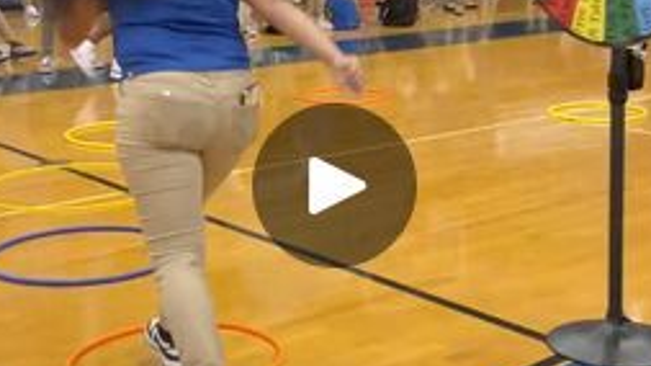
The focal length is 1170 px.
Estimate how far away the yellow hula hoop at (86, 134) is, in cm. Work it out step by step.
Opposite edges: (64, 136), (114, 136)
Actual size ≈ 29.8 cm
Size in pixels = 114 − 64 = 50 px
Depth = focal length × actual size ÷ size in pixels = 1170 × 29.8 ÷ 50 = 697.3 cm
